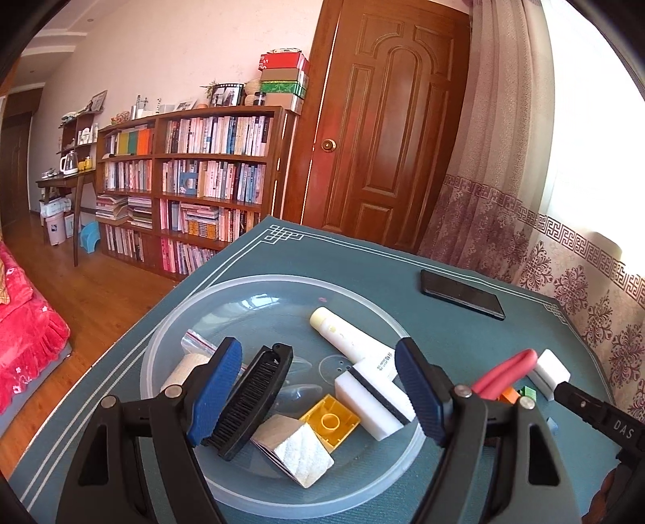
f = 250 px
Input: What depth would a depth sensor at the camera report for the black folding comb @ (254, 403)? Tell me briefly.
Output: Maybe 14 cm.
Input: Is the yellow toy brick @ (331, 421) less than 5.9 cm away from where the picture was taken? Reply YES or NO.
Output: NO
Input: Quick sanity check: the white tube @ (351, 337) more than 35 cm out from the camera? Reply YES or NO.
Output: NO
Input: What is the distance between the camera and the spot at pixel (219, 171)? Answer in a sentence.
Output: It's roughly 116 cm from the lens.
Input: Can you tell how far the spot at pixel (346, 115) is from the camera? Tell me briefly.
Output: Around 104 cm.
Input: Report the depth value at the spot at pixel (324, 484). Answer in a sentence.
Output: I'd estimate 12 cm.
